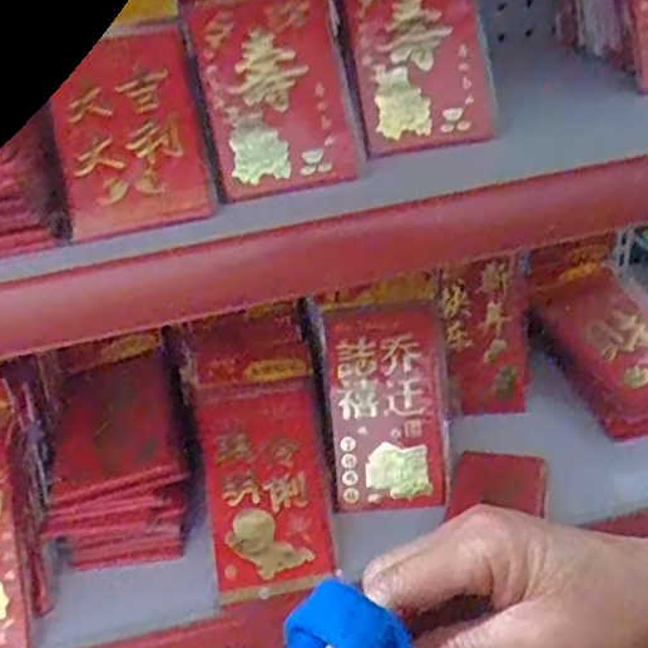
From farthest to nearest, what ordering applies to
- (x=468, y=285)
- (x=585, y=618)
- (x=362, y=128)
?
1. (x=468, y=285)
2. (x=362, y=128)
3. (x=585, y=618)

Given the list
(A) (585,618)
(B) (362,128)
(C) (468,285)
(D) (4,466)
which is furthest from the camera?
(C) (468,285)

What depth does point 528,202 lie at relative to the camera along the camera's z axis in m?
0.74

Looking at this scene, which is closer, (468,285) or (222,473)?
(222,473)

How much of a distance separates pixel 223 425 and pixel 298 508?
0.309 feet

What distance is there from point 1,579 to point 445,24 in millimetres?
495

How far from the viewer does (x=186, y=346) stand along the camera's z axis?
0.67m

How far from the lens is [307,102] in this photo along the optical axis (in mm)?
462

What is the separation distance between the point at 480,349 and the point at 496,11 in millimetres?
307

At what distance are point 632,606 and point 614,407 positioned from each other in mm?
429

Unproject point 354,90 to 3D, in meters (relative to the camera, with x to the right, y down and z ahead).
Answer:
(0.018, -0.143, 0.483)

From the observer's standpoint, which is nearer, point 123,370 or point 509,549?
point 509,549

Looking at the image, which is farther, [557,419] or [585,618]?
[557,419]

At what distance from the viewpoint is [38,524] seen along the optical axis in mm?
611

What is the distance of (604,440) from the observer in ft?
2.31

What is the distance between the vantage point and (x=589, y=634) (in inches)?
11.31

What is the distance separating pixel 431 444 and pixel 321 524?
0.11m

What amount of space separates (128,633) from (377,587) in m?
0.35

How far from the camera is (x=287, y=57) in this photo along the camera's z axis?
464mm

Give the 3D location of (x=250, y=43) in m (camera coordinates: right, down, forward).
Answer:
(-0.043, -0.164, 0.461)

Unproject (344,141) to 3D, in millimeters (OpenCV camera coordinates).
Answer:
(12, -107, 461)

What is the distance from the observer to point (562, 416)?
71.3cm

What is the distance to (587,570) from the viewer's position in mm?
294
